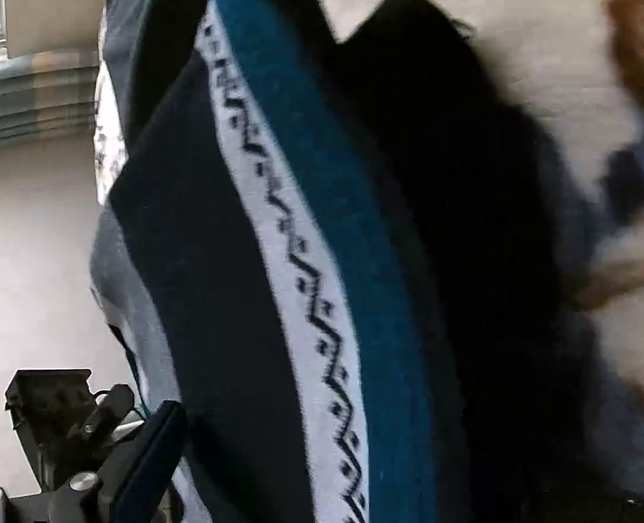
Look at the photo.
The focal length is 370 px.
**What is the distance between the camera and the point at (102,372)? Answer in a sentence.**
From the lens, the point at (102,372) is about 1.64 meters away.

**Which sits further from the lens, the point at (77,237) or the point at (188,37)? Answer in a sentence.**
Of the point at (188,37) and the point at (77,237), the camera is farther from the point at (77,237).

**How much farther from the camera is the point at (24,281) than the point at (11,467)? Answer in a sentence.**
From the camera, the point at (24,281) is more distant than the point at (11,467) by 0.39 meters.

**Taking 2.5 meters as the threshold, is the point at (12,256) beyond it from the camera? Answer yes or no.**
No.

**What depth would a depth sensor at the camera report for the point at (44,245)? Answer in a sentence.**
Judging by eye, the point at (44,245) is 1.61 meters from the camera.

